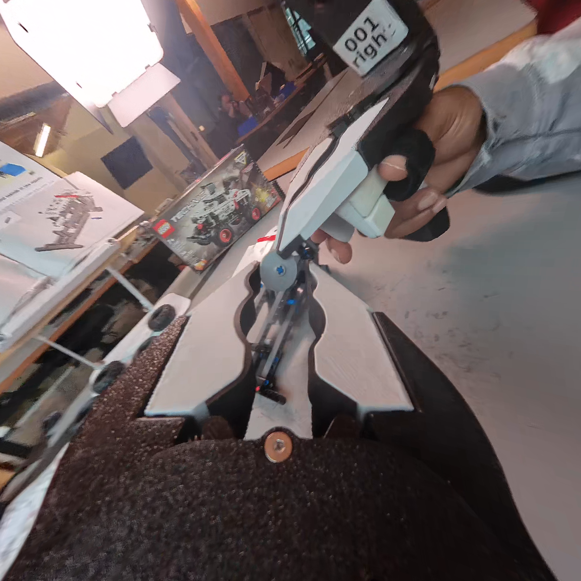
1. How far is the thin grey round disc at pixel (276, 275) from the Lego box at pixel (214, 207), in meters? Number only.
0.450
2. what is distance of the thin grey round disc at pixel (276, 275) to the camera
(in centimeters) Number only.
13.8
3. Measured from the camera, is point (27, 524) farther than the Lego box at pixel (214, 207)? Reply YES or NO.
NO
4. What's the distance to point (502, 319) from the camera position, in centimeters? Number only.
16.6
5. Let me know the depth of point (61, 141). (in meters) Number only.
3.296
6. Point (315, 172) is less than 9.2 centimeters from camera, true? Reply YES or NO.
NO
